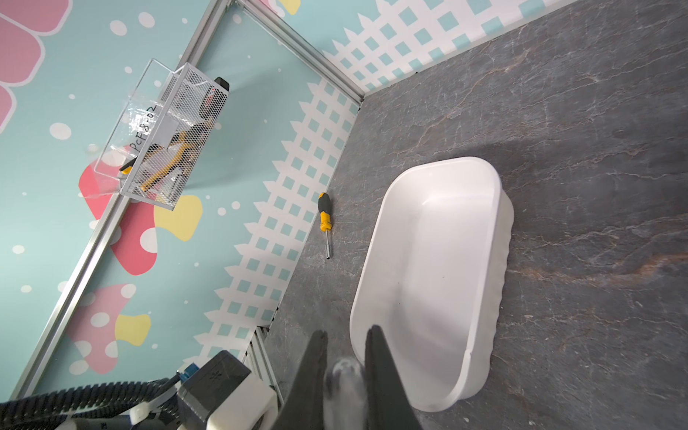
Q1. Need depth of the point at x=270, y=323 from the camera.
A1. About 763 millimetres from the camera.

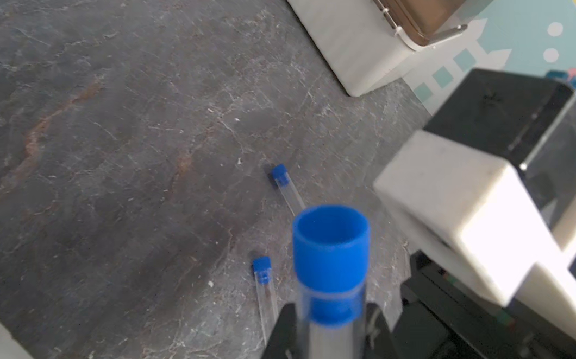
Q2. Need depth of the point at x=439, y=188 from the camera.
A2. About 81 millimetres from the camera.

